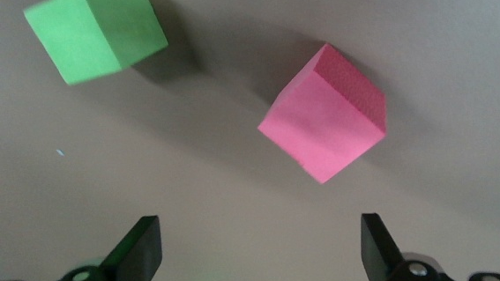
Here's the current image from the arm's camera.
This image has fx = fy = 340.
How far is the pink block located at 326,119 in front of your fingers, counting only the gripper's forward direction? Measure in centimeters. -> Close to 3.9 centimeters.
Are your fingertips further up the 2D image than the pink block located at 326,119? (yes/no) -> No.
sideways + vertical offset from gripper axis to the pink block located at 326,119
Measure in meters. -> Aligning the claw with the pink block located at 326,119 in the tool frame takes 0.036 meters to the right and 0.041 meters up.
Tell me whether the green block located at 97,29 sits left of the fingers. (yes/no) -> yes
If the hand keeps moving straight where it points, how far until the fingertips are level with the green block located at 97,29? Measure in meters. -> 0.080 meters forward.
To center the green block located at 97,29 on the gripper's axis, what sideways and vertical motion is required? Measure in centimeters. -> Shift 11.6 centimeters to the left and 9.6 centimeters up.
